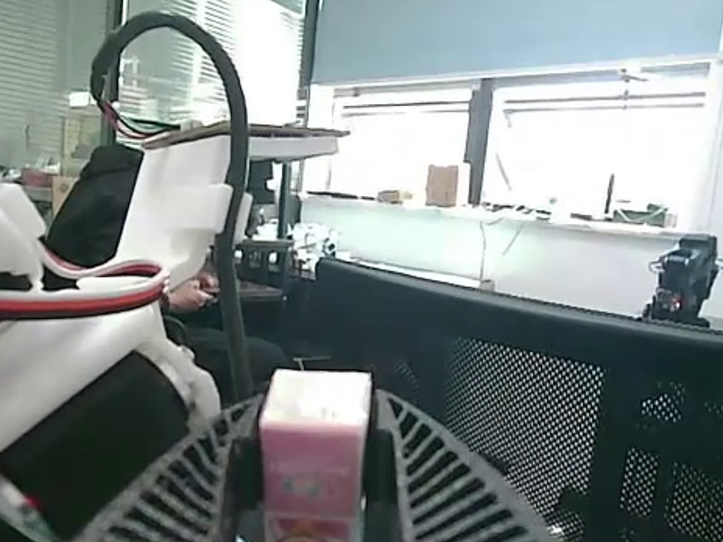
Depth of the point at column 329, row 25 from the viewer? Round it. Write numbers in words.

eleven feet

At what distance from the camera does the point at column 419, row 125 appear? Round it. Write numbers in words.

ten feet

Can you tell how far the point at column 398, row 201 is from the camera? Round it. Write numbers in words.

eleven feet

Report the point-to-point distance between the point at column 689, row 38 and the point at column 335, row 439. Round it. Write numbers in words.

nine feet

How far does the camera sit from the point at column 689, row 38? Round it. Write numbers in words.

eight feet

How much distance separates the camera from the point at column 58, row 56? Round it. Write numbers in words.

nine feet

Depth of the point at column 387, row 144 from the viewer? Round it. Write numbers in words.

eleven feet

